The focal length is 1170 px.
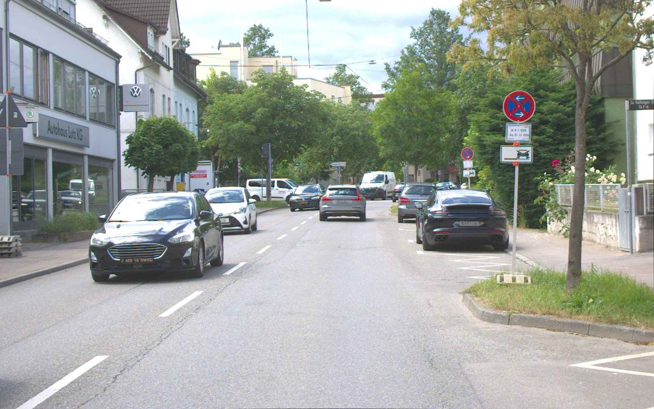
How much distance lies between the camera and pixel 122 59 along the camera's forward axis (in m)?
50.5

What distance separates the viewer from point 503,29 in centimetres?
1228

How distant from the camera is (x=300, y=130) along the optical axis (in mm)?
79152

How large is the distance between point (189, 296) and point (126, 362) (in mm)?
5613

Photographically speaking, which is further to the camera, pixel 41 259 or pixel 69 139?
pixel 69 139

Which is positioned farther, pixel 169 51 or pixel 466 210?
pixel 169 51

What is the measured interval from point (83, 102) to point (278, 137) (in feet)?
116

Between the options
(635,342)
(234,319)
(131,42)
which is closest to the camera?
(635,342)

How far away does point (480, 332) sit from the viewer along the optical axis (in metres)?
11.6

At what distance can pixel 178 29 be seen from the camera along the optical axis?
6622cm

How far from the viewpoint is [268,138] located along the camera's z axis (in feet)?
257

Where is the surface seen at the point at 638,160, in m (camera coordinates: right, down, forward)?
(9.96, -1.27, 37.07)

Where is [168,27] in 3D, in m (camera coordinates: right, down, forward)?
(-8.27, -9.06, 61.68)

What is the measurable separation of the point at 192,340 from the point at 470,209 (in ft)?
52.0

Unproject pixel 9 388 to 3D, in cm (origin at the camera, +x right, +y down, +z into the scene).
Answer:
(-229, 135, 847)

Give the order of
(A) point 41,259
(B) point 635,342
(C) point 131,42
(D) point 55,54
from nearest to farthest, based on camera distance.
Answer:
(B) point 635,342
(A) point 41,259
(D) point 55,54
(C) point 131,42

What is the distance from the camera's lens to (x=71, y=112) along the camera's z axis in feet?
137

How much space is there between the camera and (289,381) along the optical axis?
8.77 meters

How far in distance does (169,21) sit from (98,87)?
1780 centimetres

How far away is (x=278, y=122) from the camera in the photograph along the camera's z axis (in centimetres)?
7897

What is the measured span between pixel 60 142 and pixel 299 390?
3353 centimetres

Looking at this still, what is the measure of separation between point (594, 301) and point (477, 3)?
349 cm

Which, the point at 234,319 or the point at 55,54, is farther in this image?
the point at 55,54
